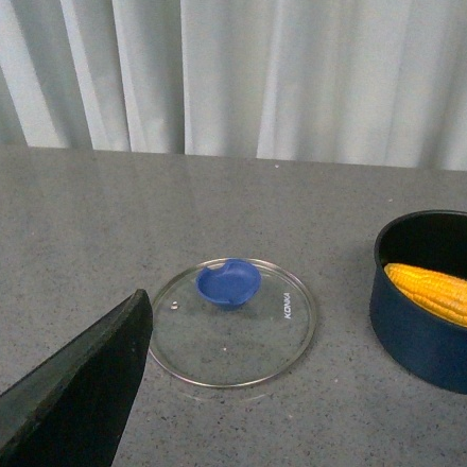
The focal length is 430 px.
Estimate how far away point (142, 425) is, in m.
0.32
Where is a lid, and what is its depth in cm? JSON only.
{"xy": [211, 344], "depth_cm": 39.0}
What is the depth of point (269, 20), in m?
0.62
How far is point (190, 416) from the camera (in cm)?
32.9
